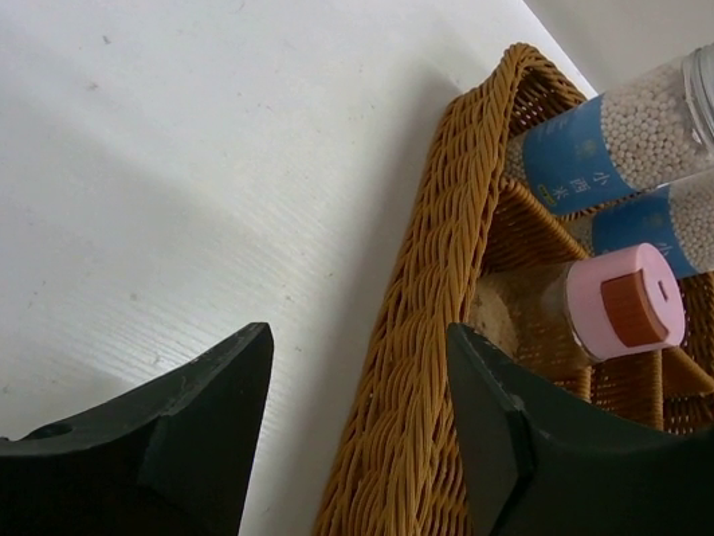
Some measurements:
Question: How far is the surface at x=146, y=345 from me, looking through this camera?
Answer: Roughly 20 cm

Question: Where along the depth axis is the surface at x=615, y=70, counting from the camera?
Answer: Roughly 55 cm

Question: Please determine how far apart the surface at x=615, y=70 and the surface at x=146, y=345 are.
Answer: Roughly 55 cm

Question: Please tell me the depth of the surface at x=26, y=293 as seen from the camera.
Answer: Roughly 18 cm

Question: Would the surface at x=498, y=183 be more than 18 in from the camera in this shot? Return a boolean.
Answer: False

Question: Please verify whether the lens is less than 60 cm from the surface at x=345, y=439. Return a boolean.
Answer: True

